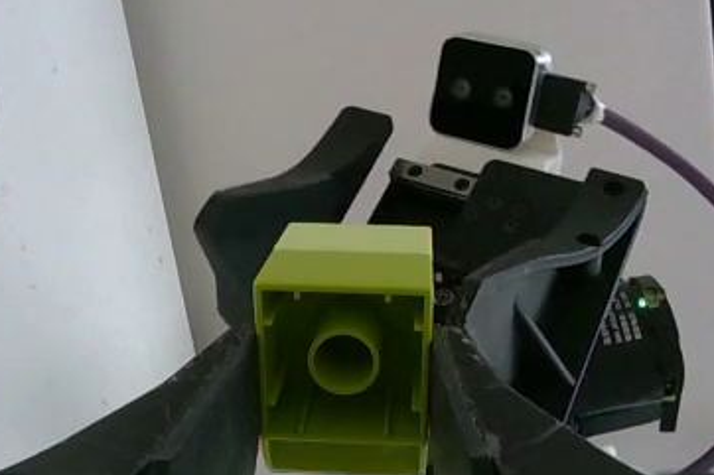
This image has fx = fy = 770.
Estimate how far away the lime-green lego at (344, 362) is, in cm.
15.8
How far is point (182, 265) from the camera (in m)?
0.76
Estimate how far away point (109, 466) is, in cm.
8.0
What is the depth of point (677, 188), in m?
0.78
